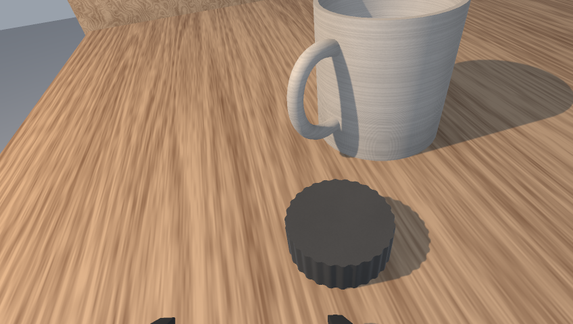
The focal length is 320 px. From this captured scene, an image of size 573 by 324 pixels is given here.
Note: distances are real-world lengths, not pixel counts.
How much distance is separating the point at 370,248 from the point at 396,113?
8.9cm

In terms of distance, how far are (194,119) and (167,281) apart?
15.6 cm

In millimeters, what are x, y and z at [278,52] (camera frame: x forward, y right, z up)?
(379, -9, 129)

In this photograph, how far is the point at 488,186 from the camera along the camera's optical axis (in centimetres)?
19.7

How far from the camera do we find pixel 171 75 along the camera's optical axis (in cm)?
36.4

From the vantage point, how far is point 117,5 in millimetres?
520

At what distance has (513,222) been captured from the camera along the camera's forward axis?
17.6 centimetres

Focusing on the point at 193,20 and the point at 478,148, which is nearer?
the point at 478,148

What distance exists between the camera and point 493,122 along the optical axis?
9.53 inches

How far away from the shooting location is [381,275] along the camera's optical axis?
161 millimetres

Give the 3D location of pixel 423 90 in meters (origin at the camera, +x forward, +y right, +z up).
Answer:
(0.189, 0.081, 0.042)

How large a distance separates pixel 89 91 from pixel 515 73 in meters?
0.43

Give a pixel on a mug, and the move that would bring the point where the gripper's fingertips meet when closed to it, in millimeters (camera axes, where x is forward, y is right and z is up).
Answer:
(378, 74), offset (48, 67, 115)

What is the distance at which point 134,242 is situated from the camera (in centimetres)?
19.2

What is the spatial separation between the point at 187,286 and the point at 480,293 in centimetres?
14.3

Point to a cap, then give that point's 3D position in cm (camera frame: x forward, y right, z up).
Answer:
(340,233), at (15.7, 2.6, -3.5)

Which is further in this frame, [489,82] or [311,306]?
[489,82]

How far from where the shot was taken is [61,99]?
34.7 cm
